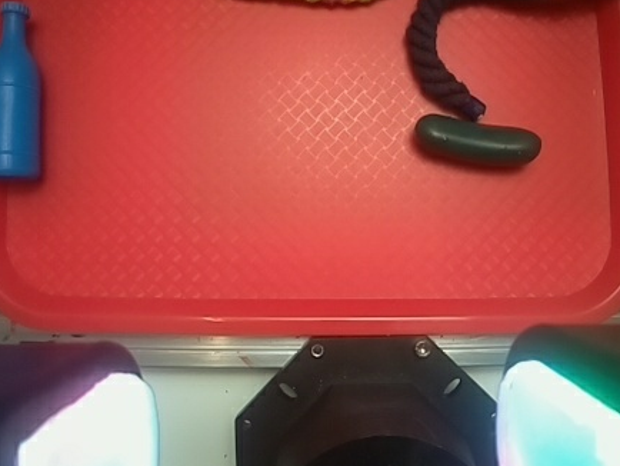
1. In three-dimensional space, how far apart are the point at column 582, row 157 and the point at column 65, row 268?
about 332mm
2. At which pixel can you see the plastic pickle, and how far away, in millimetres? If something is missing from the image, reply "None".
column 477, row 140, 270mm
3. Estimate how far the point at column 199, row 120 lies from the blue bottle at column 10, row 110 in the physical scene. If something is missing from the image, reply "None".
about 114mm
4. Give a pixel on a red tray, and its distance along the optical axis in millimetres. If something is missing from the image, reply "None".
column 307, row 235, 290mm
